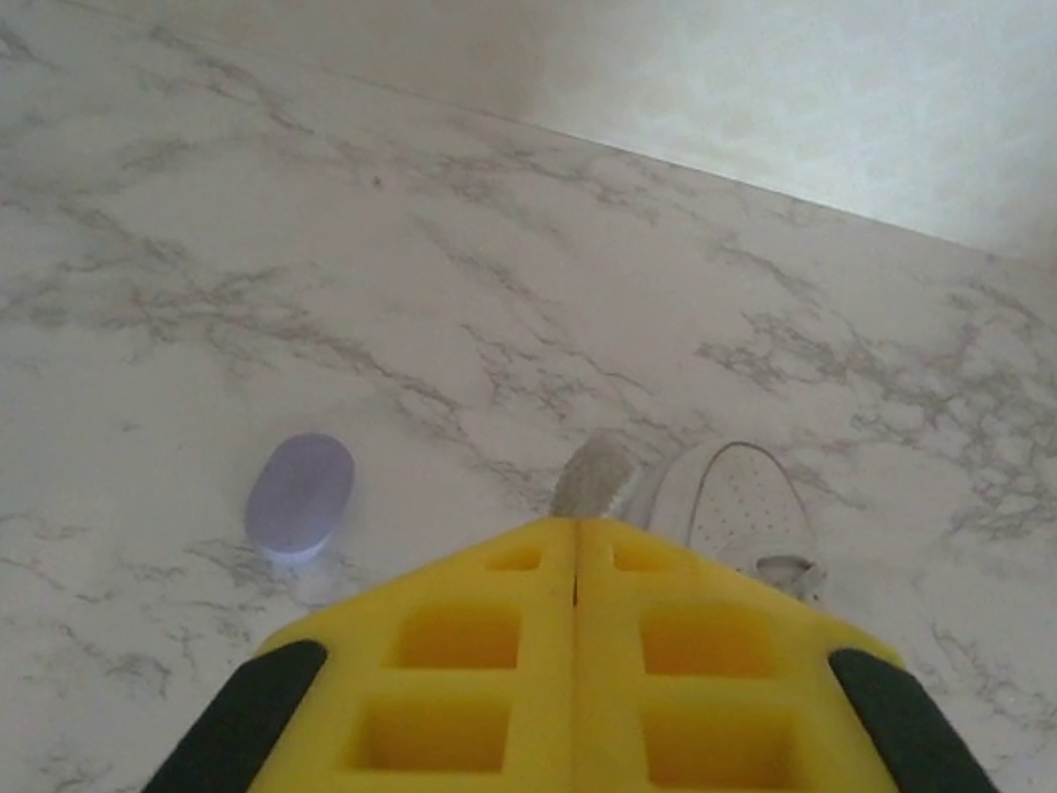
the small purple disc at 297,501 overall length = 2.4 in
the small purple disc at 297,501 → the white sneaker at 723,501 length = 8.1 in
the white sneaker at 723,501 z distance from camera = 15.7 in
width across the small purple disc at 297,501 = 1.6 in
